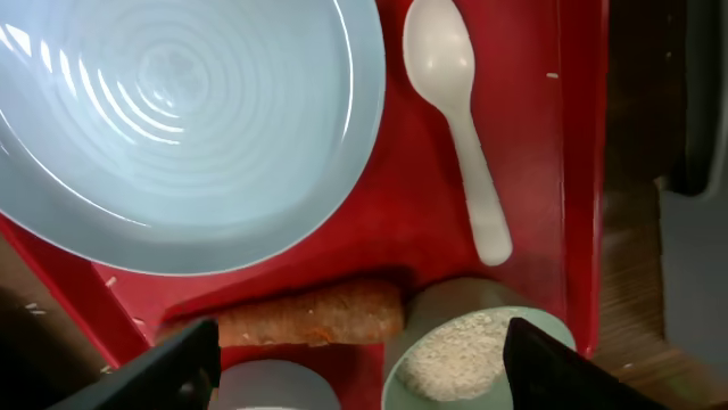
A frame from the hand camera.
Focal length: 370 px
What's the camera depth reading for the white spoon at [462, 130], in centimetres?
Roughly 19.0 cm
For this image, is the camera closer to the light blue plate at [181, 125] or not, when compared with the orange carrot at [313, 317]?
Yes
Estimate how far from the lens the surface at [83, 246] is. Give it in centimetres.
Roughly 17.8 cm
From the camera, how far is the surface at [313, 208], in centimetres?
Roughly 18.4 cm
Give me the depth of the surface at [106, 31]. Give it in centimetres.
Roughly 15.5 cm
